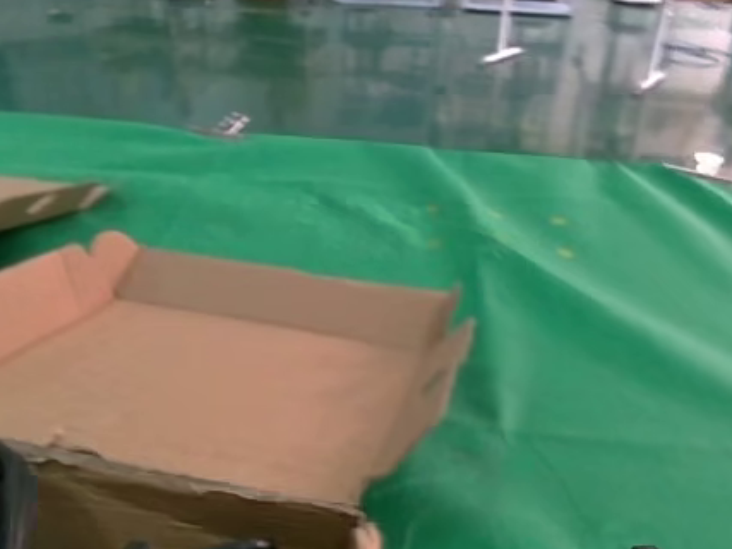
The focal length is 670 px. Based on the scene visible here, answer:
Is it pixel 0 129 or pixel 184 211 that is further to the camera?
pixel 0 129

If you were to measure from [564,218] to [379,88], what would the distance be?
9.148ft

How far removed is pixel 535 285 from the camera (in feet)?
1.617

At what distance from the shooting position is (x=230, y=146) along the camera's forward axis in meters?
0.723

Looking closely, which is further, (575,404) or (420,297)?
(420,297)

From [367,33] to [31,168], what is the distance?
12.031 feet

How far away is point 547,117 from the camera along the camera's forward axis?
2.919 meters

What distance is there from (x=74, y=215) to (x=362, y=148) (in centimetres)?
30.1

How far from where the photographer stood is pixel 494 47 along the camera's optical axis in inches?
150.17

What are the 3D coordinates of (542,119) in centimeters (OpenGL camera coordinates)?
(76.7, 67.3, -291.9)

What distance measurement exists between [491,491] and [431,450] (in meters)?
0.039

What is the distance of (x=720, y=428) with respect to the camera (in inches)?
14.50

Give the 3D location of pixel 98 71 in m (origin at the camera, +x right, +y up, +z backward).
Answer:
(-1.363, 1.036, -3.435)

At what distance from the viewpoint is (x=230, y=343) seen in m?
0.412

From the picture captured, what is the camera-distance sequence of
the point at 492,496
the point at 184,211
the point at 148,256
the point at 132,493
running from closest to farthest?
the point at 132,493, the point at 492,496, the point at 148,256, the point at 184,211

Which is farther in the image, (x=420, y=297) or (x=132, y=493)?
(x=420, y=297)

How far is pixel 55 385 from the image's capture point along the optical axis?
355 millimetres

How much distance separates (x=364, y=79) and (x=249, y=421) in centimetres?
318.5

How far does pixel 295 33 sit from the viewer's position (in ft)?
13.278

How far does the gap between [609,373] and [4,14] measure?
4947mm

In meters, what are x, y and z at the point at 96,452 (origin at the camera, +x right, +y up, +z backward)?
(-0.121, -0.080, -0.299)

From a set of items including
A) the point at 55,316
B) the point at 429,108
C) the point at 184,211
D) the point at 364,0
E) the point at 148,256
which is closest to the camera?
the point at 55,316

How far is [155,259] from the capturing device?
48.8 centimetres
